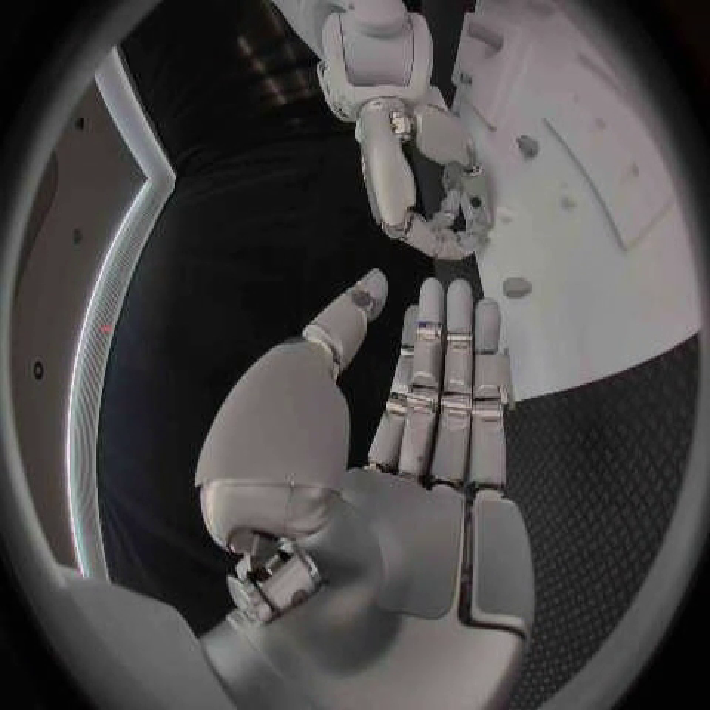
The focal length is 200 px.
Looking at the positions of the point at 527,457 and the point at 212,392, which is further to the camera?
the point at 212,392

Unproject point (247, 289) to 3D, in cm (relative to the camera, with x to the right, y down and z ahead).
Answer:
(-42.3, -20.2, 67.5)

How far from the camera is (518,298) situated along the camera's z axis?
0.16 m

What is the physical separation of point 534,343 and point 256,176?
4.092 feet

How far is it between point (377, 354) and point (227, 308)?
573mm

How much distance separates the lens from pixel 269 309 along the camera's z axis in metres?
0.65

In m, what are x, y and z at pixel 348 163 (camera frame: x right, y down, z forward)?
(-0.059, -0.805, 0.866)

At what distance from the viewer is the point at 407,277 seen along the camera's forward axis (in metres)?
0.67

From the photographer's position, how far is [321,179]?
823 mm

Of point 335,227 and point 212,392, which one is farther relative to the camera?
point 335,227

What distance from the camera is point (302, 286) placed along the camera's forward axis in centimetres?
67.7

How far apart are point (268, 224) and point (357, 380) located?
67.1cm

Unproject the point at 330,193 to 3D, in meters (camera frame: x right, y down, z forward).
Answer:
(-0.132, -0.594, 0.796)

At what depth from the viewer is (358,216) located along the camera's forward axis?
755mm

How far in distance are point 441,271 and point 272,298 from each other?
0.56 metres

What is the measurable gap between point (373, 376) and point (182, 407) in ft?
2.20

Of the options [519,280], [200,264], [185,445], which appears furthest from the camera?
[200,264]

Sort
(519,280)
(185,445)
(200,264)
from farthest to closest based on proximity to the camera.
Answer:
(200,264) > (185,445) > (519,280)

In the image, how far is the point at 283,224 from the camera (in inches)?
29.57

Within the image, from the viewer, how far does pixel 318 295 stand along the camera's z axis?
0.66m

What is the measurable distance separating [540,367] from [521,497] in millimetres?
107

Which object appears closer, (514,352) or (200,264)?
(514,352)

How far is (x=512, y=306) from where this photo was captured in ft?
0.56
